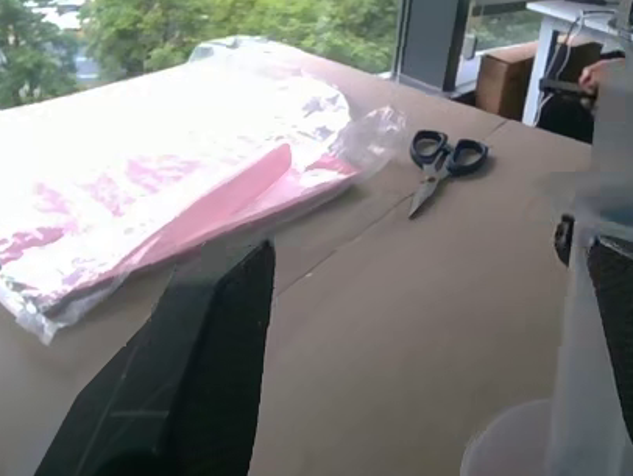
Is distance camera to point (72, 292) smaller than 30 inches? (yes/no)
Yes.

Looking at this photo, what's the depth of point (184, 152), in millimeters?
527 millimeters.

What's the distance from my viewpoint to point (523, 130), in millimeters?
702 millimeters.

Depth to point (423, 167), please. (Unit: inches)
21.6 inches.

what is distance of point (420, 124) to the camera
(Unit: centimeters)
68.1 centimeters.

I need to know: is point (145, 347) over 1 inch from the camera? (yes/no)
Yes.

